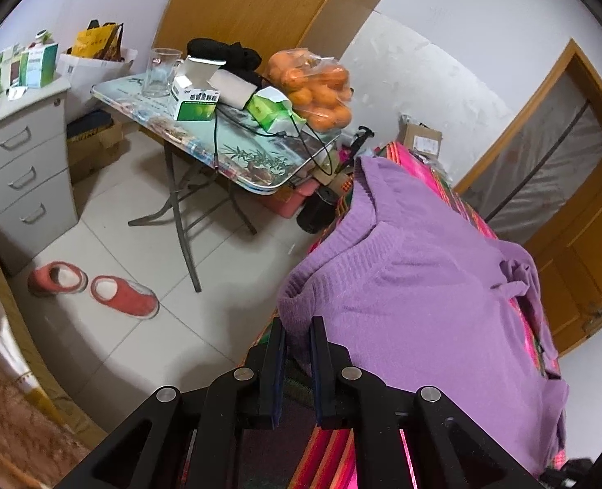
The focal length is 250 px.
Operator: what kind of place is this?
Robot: it's a cluttered room in a home with a light tiled floor.
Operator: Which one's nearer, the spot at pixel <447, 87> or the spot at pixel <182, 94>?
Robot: the spot at pixel <182, 94>
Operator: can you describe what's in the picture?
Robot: a gripper is holding the edge of a purple sweater laid on a striped cover, with a cluttered folding table, a drawer unit and red slippers nearby.
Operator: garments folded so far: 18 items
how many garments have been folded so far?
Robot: 18 items have been folded so far.
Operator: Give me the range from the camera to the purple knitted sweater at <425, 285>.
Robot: 18.7 centimeters
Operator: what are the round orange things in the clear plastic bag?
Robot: orange citrus fruit
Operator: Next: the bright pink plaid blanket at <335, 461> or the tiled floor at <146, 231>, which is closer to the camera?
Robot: the bright pink plaid blanket
